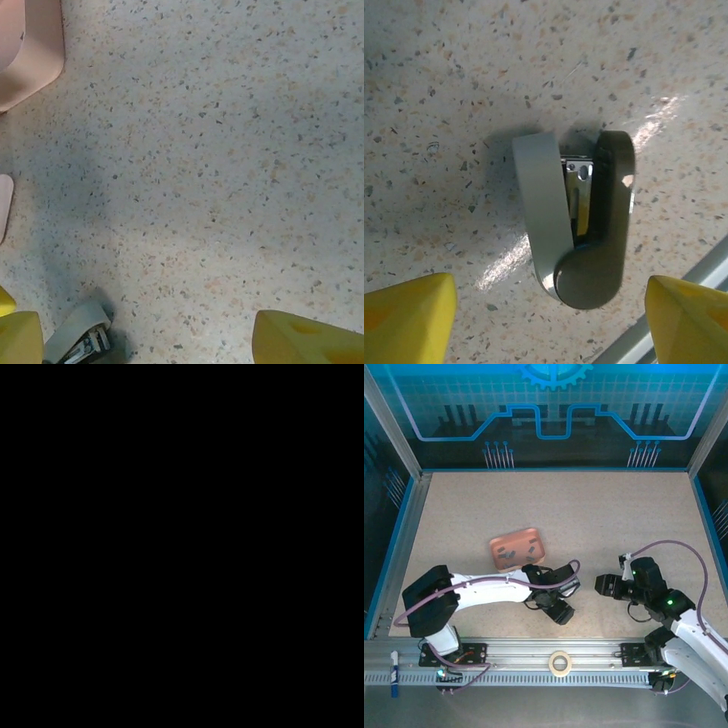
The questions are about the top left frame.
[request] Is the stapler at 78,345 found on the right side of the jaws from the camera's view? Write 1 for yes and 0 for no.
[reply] 0
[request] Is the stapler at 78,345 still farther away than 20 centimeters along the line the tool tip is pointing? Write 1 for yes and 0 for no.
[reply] 0
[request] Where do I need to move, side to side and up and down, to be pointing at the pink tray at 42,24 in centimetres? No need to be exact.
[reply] left: 8 / up: 6
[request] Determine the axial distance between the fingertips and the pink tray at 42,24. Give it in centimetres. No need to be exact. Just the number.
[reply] 23
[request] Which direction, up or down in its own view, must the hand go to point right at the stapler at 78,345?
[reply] down
